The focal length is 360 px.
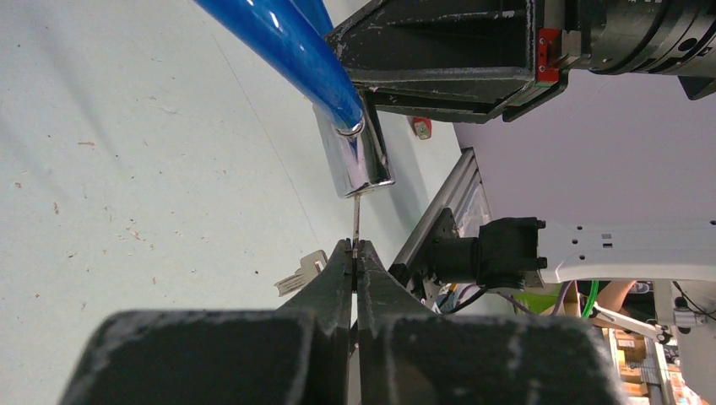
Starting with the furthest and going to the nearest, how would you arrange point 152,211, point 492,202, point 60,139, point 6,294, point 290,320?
point 492,202
point 152,211
point 60,139
point 6,294
point 290,320

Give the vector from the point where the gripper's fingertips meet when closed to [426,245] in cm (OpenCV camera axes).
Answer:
(9.1, 3.9, 34.1)

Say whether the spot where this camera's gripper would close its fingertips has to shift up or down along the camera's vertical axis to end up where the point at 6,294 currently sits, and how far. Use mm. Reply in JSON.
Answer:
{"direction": "down", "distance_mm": 22}

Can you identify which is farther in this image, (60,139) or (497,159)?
(497,159)

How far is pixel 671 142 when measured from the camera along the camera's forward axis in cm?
57.3

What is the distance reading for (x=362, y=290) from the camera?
0.304 feet

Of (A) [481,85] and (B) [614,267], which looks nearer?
(A) [481,85]

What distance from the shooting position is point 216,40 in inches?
10.51

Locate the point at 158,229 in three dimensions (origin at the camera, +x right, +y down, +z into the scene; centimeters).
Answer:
(-12.2, 1.6, 21.8)

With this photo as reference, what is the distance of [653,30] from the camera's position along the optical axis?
142mm

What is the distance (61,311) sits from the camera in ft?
0.576

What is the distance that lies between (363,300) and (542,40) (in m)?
0.113

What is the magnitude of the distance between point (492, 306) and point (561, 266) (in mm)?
375

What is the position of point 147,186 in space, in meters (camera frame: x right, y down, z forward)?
(-0.127, -0.010, 0.215)

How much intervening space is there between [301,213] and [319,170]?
0.050 meters

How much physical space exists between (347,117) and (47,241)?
0.165m

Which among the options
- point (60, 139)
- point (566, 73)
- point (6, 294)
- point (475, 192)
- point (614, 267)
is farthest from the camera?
point (475, 192)

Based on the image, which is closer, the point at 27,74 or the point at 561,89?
the point at 561,89

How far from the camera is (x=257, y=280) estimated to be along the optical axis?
0.894 feet

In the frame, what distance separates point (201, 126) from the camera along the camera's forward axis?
249 millimetres

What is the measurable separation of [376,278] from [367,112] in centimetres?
6.9

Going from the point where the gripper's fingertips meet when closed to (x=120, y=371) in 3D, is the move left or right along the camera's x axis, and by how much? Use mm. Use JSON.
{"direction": "left", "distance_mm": 19}

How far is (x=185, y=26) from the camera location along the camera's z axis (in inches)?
9.72

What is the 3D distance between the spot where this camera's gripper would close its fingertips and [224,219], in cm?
14.3

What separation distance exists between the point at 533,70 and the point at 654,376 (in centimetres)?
432.8

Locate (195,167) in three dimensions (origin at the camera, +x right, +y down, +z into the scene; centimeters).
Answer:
(-11.1, -2.4, 24.2)

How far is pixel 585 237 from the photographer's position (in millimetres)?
394
